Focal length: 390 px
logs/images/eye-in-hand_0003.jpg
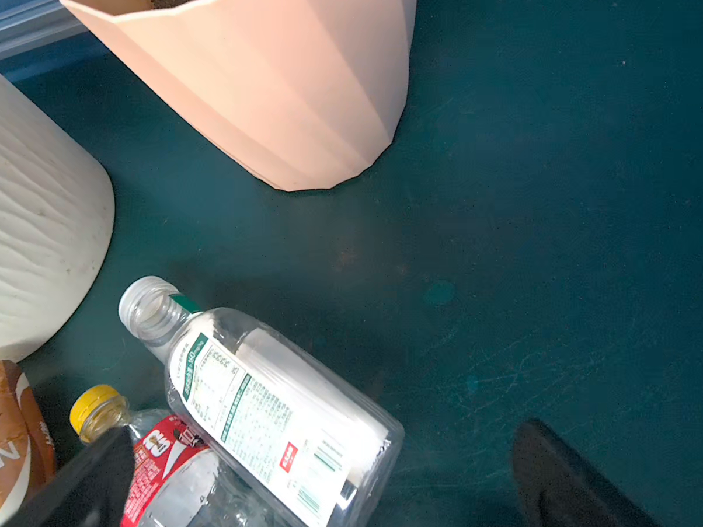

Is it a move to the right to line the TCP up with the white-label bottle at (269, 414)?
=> No
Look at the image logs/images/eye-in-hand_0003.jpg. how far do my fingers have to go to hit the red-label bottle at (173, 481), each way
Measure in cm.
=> left 7.1, down 12.0, forward 6.5
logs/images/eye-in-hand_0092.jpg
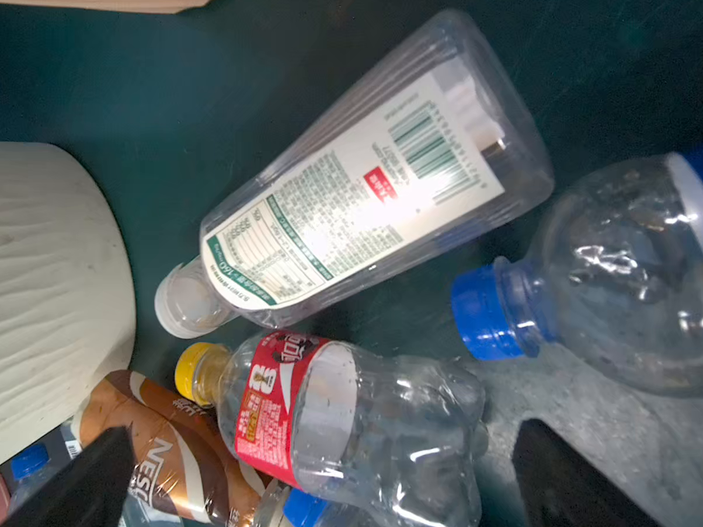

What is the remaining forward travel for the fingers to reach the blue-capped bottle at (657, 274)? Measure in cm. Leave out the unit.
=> 1.7
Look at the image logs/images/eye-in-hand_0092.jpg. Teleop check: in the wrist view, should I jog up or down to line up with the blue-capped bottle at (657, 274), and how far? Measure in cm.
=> up 3.4
